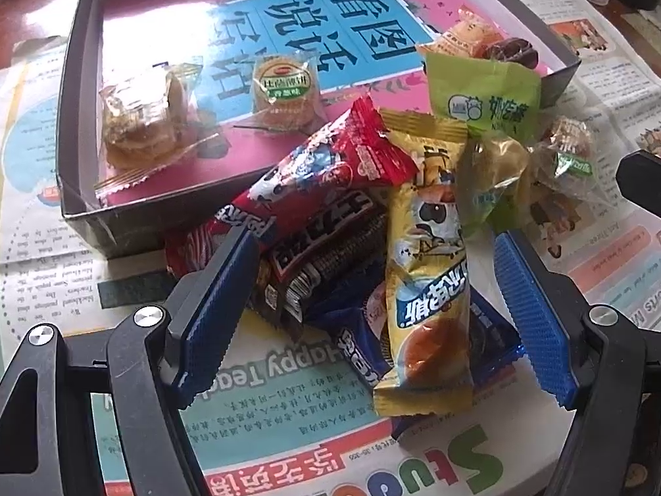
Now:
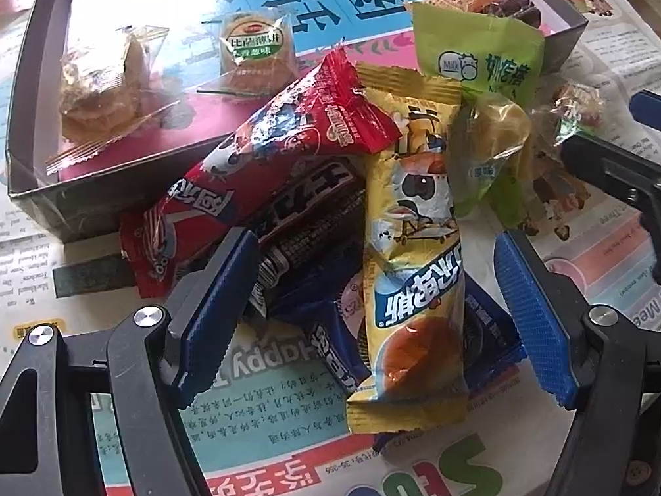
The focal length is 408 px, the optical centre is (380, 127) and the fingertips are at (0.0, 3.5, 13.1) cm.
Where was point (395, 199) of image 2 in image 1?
[413, 223]
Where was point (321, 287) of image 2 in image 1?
[347, 298]
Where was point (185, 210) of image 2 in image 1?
[231, 231]
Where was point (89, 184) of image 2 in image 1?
[142, 208]
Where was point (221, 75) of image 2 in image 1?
[255, 113]
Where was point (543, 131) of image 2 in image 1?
[543, 165]
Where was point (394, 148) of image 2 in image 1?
[413, 181]
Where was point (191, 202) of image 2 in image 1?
[237, 225]
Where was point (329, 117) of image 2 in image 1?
[359, 155]
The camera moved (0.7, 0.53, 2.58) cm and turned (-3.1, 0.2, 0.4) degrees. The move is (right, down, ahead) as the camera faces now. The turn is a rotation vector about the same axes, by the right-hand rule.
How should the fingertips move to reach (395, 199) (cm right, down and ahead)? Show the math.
Same point in image 1: (413, 223)
Lens distortion: small
With the camera's turn undone = (413, 223) rotated by (3.1, -0.2, -0.4) degrees = (412, 200)
Parallax in x = 412 - 395 = 17 px
Pixels from centre = 412 - 380 = 32 px
Depth = (focal length × move right - pixels from centre × move ahead) / parallax = (408 × 0.7 - 32 × 2.58) / 17 = (285.6 - 82.56) / 17 = 203.04 / 17 = 11.9 cm
Right of the camera = (x - centre x) × depth / focal length = (395 - 380) × 11.9 / 408 = 0.4 cm
Down from the camera = (y - centre y) × depth / focal length = (199 - 127) × 11.9 / 408 = 2.1 cm
Offset = (right, down, depth) - fingertips = (0.4, 2.1, 11.9) - (0.0, 3.5, 13.1) = (0.4, -1.4, -1.2) cm
Would the fingertips close on that exact spot? maybe
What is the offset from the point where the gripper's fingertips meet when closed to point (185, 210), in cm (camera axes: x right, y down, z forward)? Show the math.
Same point in image 1: (231, 231)
Lens distortion: too large to triangulate
Estimated depth ≈ 12.2 cm
Right of the camera ≈ -6.5 cm
Down from the camera ≈ 2.7 cm
Offset = (right, down, depth) - fingertips = (-6.5, 2.7, 12.2) - (0.0, 3.5, 13.1) = (-6.5, -0.8, -0.9) cm
Would the fingertips close on that exact spot? no
